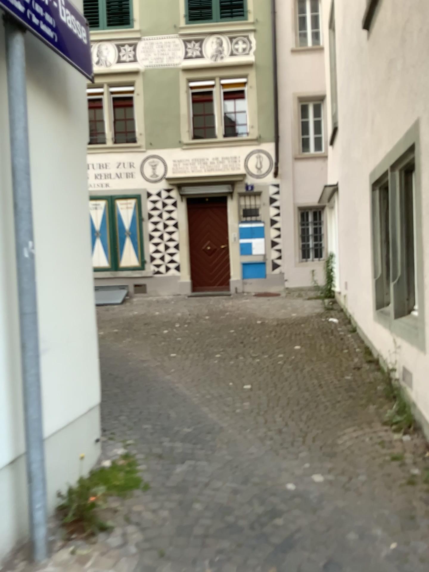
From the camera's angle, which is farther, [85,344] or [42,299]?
[85,344]

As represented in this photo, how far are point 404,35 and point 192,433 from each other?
3.45 m

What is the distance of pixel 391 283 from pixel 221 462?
2.33 m

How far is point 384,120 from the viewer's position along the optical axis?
4422 millimetres

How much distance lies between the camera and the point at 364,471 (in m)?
3.01

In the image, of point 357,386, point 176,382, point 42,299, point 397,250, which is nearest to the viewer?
point 42,299

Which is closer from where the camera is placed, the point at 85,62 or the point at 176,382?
the point at 85,62

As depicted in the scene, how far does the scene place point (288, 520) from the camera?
2.48m

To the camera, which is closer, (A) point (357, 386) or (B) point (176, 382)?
(A) point (357, 386)

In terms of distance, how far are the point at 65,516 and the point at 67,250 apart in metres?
1.40

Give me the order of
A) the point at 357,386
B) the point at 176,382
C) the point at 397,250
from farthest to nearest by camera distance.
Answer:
the point at 176,382
the point at 357,386
the point at 397,250

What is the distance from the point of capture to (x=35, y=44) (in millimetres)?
2369

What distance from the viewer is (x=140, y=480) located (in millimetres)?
2686

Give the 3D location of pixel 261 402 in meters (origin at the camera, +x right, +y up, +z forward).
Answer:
(0.42, -1.08, 4.30)

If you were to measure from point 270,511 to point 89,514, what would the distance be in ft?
3.13

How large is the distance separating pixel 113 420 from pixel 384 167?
3280 millimetres

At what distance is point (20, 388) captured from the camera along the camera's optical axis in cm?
215

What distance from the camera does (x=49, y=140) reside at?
254 centimetres

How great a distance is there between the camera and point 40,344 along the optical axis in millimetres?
2359

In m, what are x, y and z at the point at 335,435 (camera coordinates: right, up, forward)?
(0.90, -1.14, 3.55)

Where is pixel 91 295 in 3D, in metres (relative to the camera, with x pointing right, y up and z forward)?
(-0.78, -0.07, 2.98)

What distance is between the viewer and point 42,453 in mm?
2129

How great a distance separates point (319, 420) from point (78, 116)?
2887 millimetres
